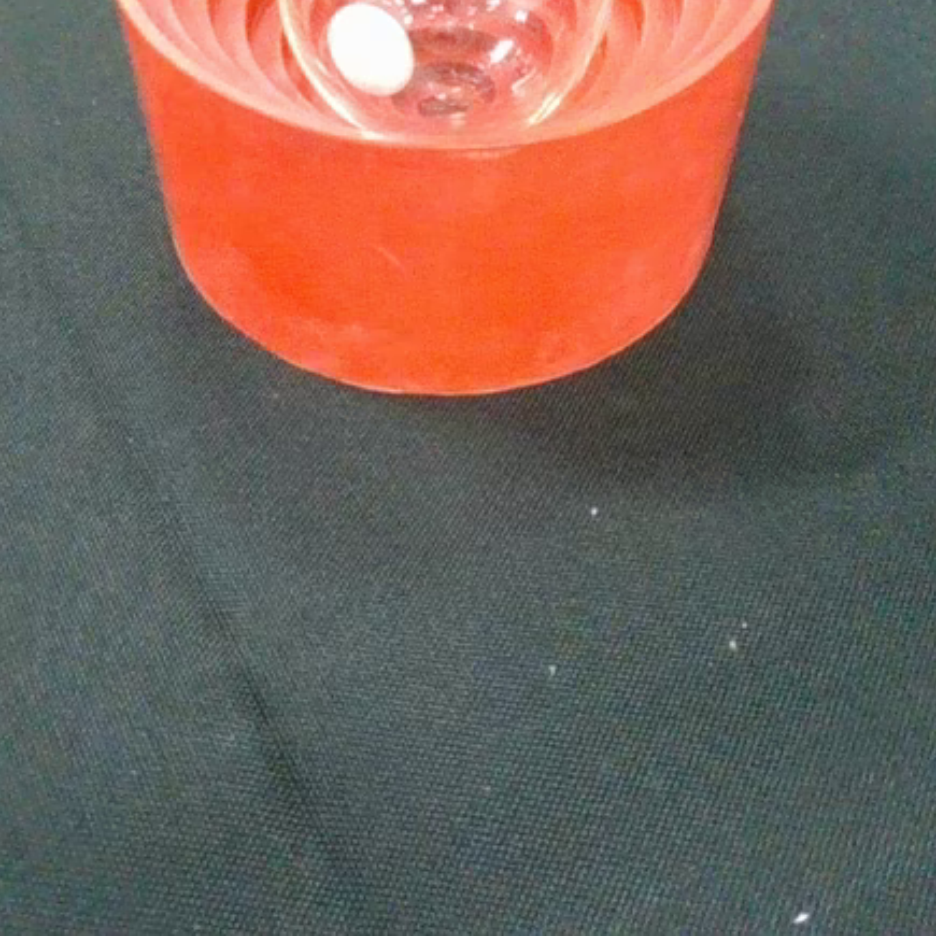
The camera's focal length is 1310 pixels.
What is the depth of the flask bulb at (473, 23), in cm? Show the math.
Real span ≈ 4.7 cm
Edges: (282, 23), (607, 23)
Span in the image = 607 − 282 = 325 px
Distance from the camera = focal length × real span ÷ span in the image = 1310 × 4.7 ÷ 325 = 18.9 cm
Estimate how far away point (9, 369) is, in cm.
20.3
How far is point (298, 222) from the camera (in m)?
0.176
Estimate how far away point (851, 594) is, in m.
0.176
